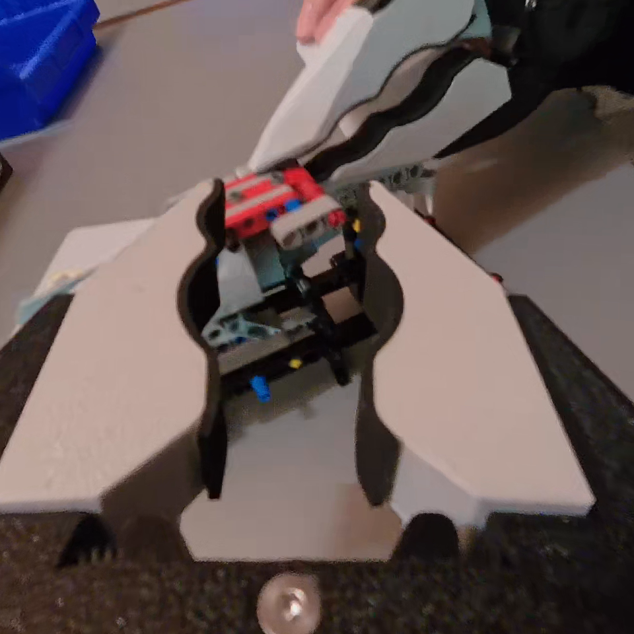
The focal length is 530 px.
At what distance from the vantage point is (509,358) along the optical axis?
0.085m

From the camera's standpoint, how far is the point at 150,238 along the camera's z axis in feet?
0.350

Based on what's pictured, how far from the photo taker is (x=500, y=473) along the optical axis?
0.070m

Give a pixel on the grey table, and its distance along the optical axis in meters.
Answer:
(621,294), 0.229 meters

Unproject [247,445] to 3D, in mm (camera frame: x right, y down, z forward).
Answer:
(-31, 52, 233)

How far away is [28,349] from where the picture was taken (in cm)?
8.2

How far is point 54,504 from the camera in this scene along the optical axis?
0.213 feet

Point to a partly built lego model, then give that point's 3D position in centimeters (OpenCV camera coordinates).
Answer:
[292, 322], at (-1.0, 0.0, 19.9)

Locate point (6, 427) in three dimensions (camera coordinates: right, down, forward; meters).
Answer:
(-0.042, 0.014, 0.072)

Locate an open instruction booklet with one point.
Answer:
(100, 246)

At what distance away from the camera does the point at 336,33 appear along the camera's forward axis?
0.167m

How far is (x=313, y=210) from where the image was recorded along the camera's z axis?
0.542ft

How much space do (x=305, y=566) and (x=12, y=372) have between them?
5.2 centimetres

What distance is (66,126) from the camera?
0.466 m
